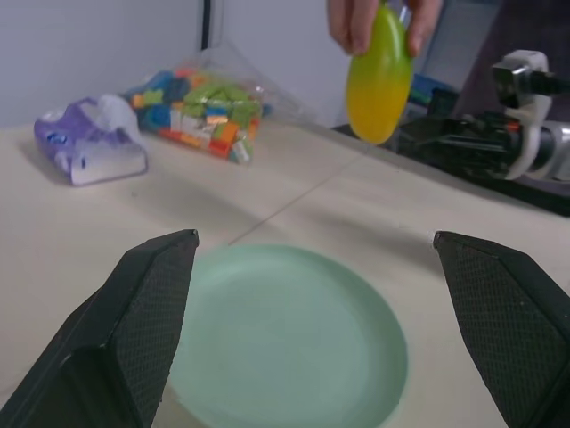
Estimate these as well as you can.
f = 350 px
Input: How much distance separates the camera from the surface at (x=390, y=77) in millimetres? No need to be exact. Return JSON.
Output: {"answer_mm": 295}
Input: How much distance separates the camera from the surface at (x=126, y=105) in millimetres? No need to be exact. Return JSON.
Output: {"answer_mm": 488}
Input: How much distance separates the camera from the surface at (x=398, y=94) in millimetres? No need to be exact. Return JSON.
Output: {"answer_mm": 303}
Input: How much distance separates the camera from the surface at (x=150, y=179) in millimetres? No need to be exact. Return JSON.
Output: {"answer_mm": 460}
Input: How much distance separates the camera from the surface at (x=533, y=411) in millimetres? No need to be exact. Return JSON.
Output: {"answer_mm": 62}
